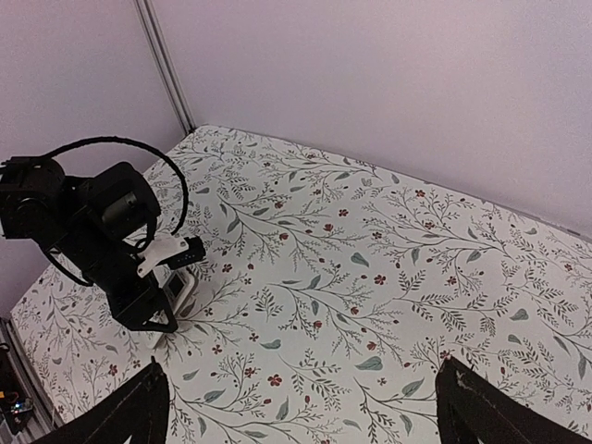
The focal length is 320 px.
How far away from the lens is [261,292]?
452 millimetres

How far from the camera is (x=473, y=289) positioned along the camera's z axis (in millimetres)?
397

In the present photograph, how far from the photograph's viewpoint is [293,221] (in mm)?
536

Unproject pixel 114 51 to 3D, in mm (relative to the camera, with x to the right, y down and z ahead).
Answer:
(-434, -400, 588)

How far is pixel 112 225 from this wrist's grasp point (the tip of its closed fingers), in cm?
27.5

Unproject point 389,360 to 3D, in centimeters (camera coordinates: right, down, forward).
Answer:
(11.5, 17.5, 35.6)

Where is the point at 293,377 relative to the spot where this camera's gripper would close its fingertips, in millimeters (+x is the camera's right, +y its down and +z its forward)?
(-6, 144, 267)

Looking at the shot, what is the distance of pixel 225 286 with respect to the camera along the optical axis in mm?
469

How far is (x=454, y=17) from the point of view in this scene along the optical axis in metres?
0.342

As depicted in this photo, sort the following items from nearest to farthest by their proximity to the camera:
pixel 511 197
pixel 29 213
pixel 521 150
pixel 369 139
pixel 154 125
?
pixel 29 213 → pixel 521 150 → pixel 511 197 → pixel 369 139 → pixel 154 125

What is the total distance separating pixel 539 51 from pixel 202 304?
616 mm

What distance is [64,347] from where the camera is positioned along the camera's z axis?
16.43 inches

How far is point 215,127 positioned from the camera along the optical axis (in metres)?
0.804

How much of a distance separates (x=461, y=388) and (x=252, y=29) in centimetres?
63.6

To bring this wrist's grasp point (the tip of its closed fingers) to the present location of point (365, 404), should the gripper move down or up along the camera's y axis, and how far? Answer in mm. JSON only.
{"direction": "down", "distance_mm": 166}

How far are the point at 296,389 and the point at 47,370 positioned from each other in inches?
17.32

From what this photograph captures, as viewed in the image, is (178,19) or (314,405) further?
(178,19)

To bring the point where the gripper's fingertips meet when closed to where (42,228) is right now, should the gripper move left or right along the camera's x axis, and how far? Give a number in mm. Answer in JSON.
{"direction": "left", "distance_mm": 244}

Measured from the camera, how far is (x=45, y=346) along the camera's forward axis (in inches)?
16.51

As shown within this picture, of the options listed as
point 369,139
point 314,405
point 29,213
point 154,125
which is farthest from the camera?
point 154,125

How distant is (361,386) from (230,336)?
0.187m

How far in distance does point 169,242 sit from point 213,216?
7.96 inches

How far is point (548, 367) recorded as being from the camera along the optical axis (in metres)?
0.294

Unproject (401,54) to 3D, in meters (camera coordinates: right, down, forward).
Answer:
(0.164, -0.260, 0.430)

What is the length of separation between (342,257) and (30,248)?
2.243 ft

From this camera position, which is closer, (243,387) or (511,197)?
(243,387)

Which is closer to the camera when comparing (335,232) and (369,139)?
(335,232)
